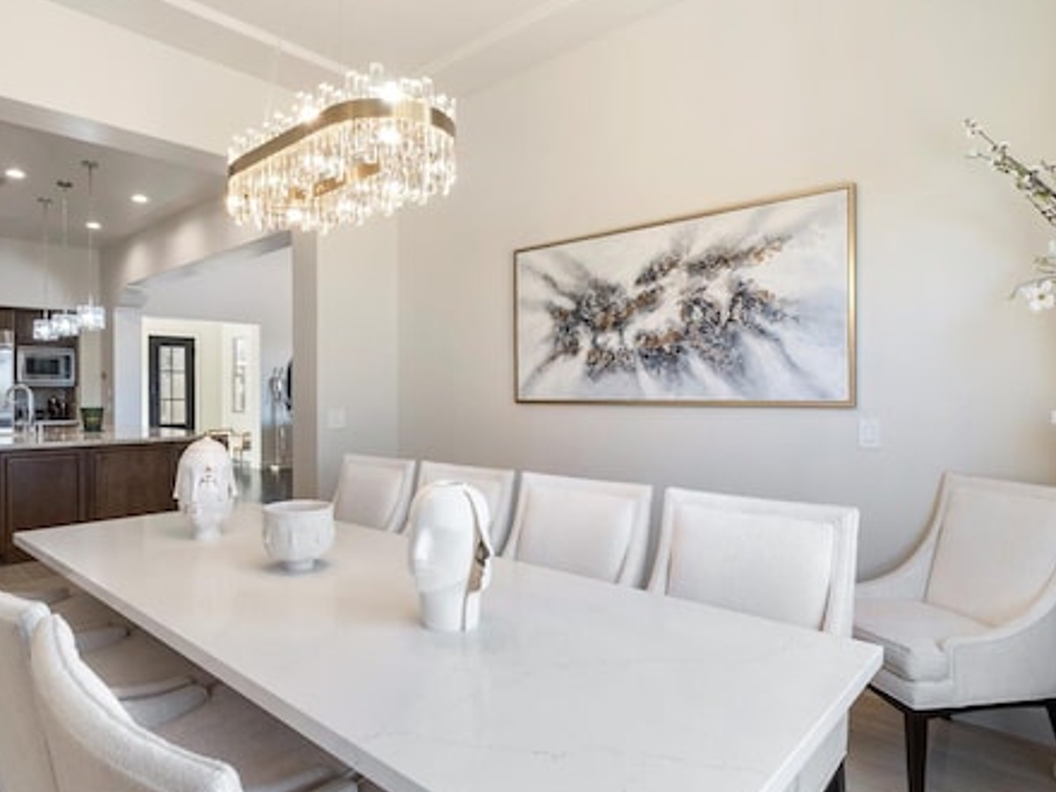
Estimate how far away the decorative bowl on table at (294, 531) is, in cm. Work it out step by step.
Endpoints: (262, 535), (335, 535)
Real size ≈ 20.6 cm
Size in pixels = 335 − 262 = 73 px
Focal length ≈ 680 px
Depth = focal length × real size ÷ size in pixels = 680 × 20.6 ÷ 73 = 191.9 cm
